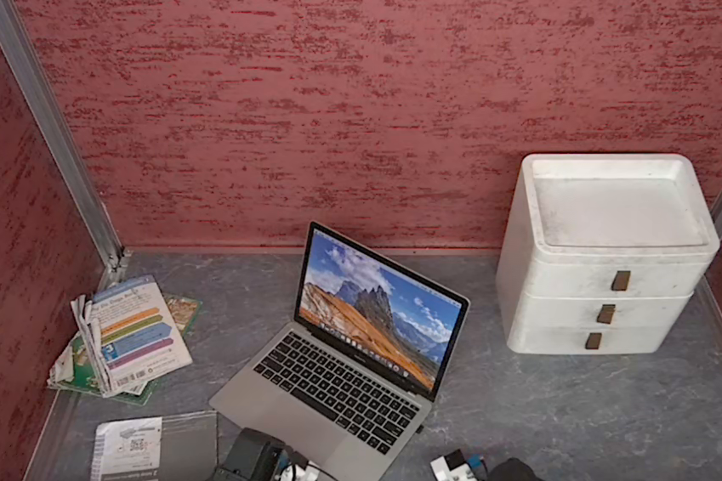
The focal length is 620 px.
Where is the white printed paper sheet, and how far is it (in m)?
(125, 479), 0.916 m
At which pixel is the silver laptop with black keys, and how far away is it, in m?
(372, 342), 1.023 m
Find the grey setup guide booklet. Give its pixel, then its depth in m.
(188, 443), 0.956 m
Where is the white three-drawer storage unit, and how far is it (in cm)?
(596, 254), 89.6 cm
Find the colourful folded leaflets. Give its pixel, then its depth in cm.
(127, 336), 108.2 cm
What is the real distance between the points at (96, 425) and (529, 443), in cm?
68.0
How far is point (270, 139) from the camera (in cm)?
106.9
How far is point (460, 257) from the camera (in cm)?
124.6
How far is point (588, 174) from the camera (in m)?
1.009
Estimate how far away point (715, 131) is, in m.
1.061
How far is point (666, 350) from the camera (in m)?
1.086
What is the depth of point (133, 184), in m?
1.152
